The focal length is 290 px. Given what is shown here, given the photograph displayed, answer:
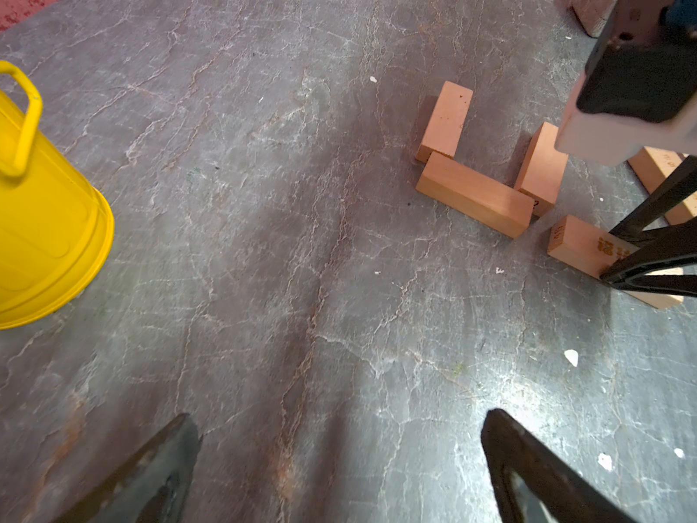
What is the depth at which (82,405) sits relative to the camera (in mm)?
138

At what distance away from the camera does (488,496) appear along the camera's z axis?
0.144m

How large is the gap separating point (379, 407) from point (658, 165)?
27.5cm

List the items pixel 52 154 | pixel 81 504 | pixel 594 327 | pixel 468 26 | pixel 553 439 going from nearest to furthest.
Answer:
pixel 81 504, pixel 52 154, pixel 553 439, pixel 594 327, pixel 468 26

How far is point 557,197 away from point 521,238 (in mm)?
52

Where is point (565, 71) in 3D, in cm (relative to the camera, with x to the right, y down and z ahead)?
(21.4, -17.5, 29.4)

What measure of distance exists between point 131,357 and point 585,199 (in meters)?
0.318

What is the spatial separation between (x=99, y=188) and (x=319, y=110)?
0.528ft

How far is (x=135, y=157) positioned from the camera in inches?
7.73

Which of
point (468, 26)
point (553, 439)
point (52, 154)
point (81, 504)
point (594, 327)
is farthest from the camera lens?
point (468, 26)

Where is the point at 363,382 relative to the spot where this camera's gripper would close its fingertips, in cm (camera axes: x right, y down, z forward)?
(1.0, 1.1, 6.2)

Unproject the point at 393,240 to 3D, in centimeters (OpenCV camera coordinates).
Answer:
(3.0, -1.3, 19.5)

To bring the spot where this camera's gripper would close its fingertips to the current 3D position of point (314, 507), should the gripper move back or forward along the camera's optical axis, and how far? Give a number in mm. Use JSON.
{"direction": "forward", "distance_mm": 38}

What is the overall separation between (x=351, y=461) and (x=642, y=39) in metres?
0.191

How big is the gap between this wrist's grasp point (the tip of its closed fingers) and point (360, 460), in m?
0.063

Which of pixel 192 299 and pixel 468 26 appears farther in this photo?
pixel 468 26

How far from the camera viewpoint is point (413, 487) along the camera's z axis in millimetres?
141

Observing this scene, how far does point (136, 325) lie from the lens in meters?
0.155

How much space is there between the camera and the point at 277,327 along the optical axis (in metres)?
0.164

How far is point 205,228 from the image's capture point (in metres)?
0.182

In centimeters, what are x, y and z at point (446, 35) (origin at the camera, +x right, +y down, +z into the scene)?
(9.9, -21.4, 29.6)

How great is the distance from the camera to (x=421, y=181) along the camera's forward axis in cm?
20.6

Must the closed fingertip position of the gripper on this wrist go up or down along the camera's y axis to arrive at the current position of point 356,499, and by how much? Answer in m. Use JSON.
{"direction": "down", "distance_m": 0.054}

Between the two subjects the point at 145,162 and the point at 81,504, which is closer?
the point at 81,504

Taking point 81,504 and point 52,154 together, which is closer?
point 81,504

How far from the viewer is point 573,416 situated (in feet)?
0.537

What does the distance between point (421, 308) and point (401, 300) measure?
1.2 centimetres
